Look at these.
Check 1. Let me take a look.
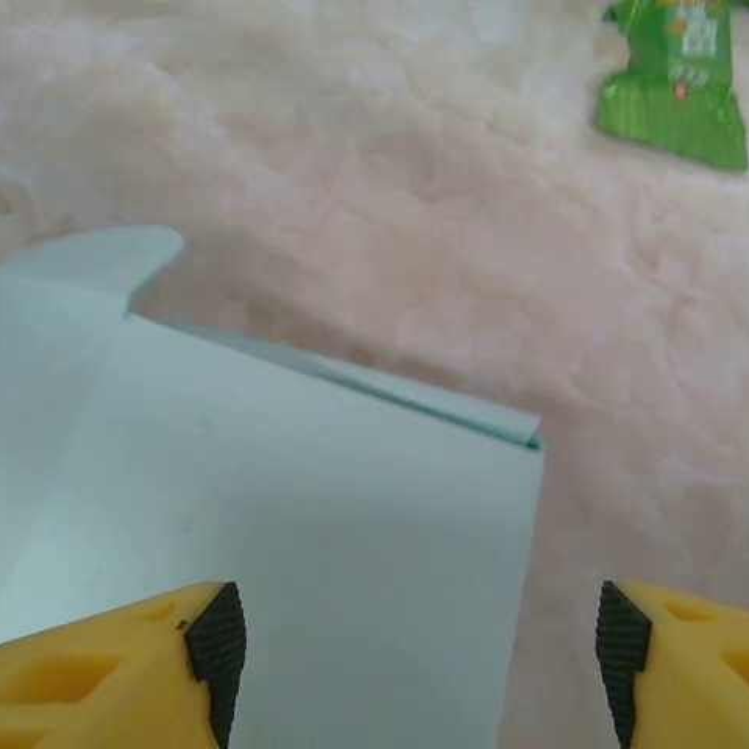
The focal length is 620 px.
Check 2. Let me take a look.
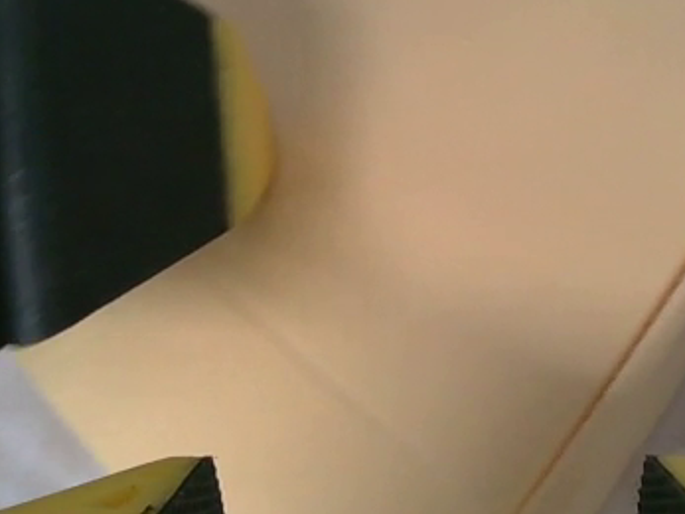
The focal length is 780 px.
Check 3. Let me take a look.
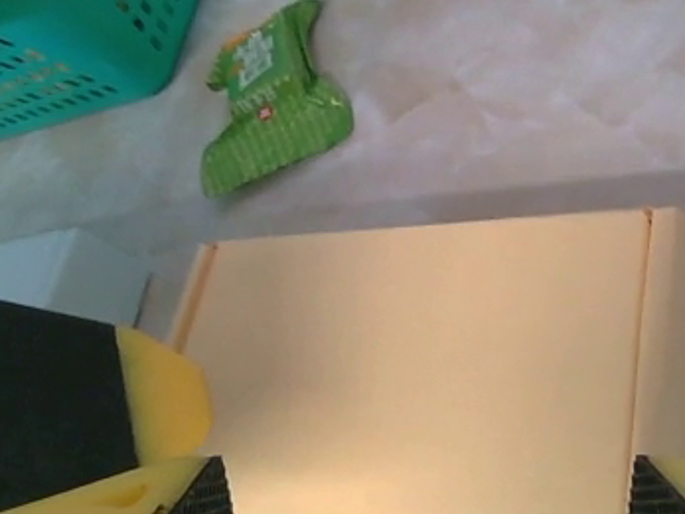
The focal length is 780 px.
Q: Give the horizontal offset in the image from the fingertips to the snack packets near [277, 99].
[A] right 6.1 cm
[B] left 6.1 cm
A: [B] left 6.1 cm
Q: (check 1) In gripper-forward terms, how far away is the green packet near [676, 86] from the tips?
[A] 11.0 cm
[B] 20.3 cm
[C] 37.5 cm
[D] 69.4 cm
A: [B] 20.3 cm
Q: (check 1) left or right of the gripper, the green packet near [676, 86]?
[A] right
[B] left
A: [A] right
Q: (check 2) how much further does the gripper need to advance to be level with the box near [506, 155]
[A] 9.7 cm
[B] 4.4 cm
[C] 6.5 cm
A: [C] 6.5 cm
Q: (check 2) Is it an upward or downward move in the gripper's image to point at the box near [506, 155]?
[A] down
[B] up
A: [B] up
